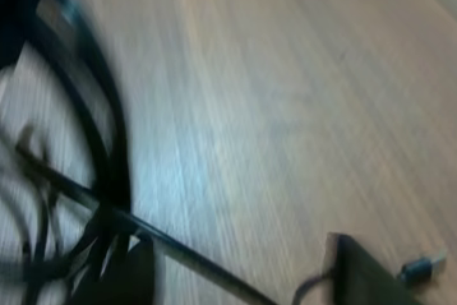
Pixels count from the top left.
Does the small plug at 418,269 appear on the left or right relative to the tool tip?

In this image, the small plug at 418,269 sits on the gripper's right.

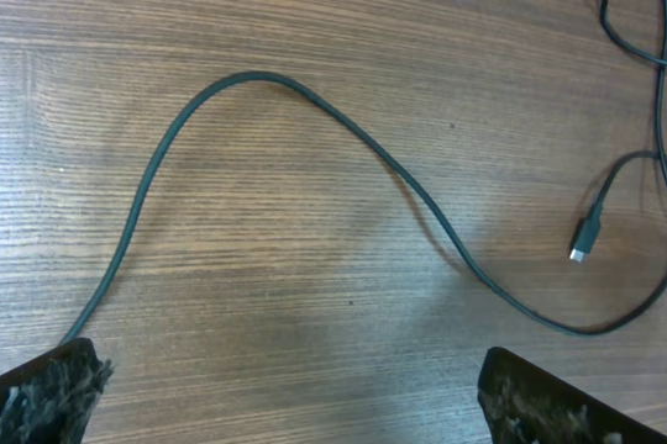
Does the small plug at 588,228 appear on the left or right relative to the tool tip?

In this image, the small plug at 588,228 sits on the gripper's right.

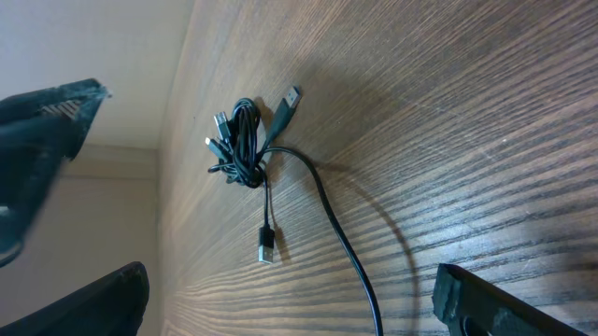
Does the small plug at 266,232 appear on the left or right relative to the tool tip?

In this image, the small plug at 266,232 sits on the gripper's left.

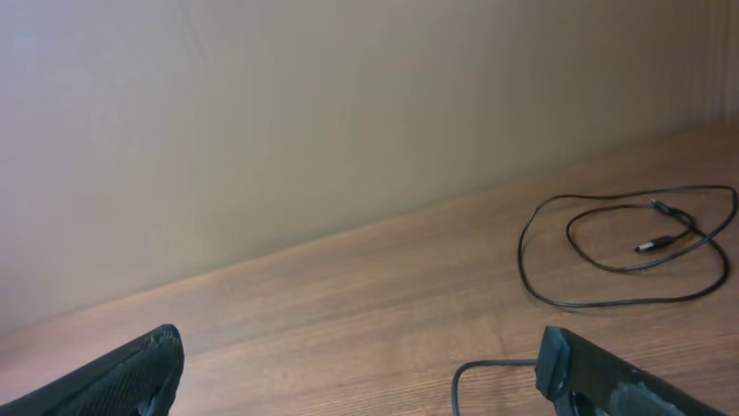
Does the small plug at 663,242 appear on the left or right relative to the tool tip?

In this image, the small plug at 663,242 sits on the gripper's right.

